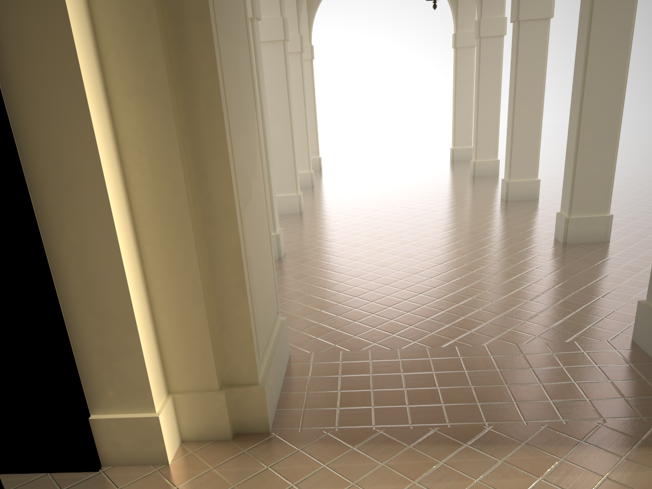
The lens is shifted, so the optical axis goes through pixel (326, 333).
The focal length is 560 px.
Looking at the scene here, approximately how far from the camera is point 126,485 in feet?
13.3

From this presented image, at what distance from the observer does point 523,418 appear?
4.49 meters

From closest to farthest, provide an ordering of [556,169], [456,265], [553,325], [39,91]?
[39,91], [553,325], [456,265], [556,169]

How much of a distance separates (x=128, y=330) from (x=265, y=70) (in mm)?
9624

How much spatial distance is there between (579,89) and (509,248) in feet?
8.15

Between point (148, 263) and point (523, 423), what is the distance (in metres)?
3.12

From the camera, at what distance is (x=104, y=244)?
142 inches

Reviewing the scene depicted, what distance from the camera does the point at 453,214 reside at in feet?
38.1

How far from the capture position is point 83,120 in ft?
10.9

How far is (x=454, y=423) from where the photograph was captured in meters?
4.49

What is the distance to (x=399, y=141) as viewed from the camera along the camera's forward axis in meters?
28.1

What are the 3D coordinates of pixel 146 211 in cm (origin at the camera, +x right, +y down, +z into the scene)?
(-123, -84, 382)

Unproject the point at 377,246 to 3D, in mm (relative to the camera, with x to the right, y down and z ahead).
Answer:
(905, -1523, 9723)

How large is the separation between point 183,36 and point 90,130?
2.73 feet

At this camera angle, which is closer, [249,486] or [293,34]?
[249,486]

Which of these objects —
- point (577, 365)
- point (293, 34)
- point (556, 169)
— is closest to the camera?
point (577, 365)

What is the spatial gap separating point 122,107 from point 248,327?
171 cm

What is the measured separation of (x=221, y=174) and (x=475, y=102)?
13691 millimetres

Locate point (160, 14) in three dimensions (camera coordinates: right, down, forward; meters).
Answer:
(-1.01, -1.94, 3.40)

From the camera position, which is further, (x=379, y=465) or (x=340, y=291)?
(x=340, y=291)

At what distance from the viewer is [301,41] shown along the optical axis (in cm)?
1492

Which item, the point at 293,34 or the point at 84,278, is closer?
the point at 84,278

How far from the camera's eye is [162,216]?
3829mm
